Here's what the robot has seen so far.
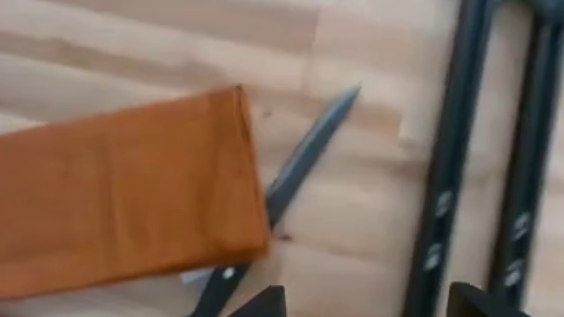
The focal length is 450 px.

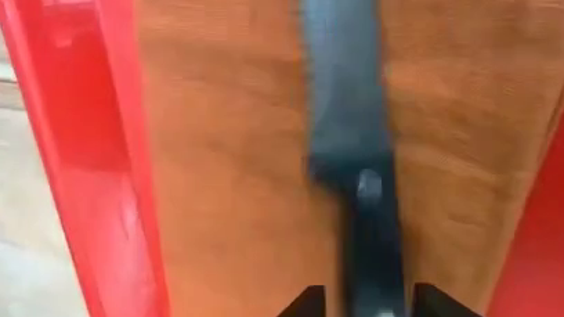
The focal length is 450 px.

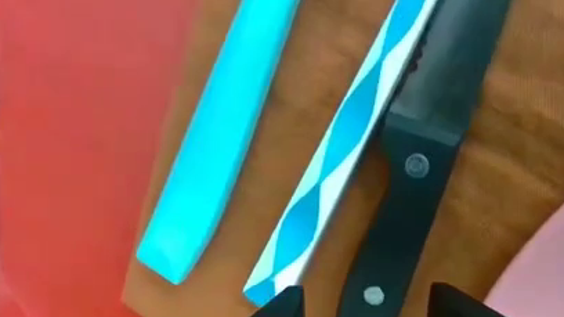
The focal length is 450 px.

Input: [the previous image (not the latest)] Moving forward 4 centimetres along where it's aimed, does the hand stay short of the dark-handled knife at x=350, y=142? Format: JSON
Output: {"result": false}
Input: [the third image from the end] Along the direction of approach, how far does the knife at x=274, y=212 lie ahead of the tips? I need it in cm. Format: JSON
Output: {"result_cm": 20.0}
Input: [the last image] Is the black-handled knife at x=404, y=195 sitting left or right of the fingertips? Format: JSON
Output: {"result": "right"}
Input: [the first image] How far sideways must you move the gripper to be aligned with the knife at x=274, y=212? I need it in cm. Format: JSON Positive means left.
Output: {"left_cm": 4.5}
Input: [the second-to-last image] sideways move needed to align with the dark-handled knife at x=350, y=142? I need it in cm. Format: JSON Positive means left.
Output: {"left_cm": 0.4}
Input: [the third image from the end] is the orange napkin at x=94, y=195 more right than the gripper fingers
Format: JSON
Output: {"result": false}
